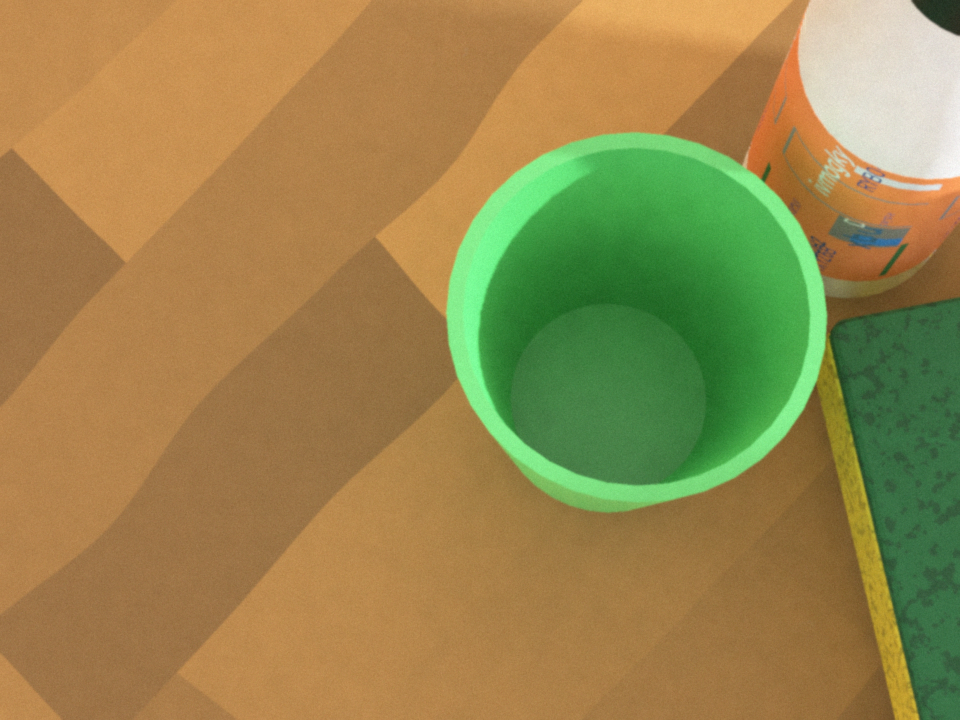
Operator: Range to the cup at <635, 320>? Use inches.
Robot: 18.9
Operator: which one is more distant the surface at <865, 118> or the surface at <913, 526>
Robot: surface at <913, 526>
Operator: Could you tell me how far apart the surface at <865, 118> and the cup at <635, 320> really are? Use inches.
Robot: 4.2
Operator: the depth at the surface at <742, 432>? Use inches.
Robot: 16.6
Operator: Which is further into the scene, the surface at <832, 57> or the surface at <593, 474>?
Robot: surface at <593, 474>
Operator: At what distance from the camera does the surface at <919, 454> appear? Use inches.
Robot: 17.6
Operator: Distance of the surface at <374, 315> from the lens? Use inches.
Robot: 19.0
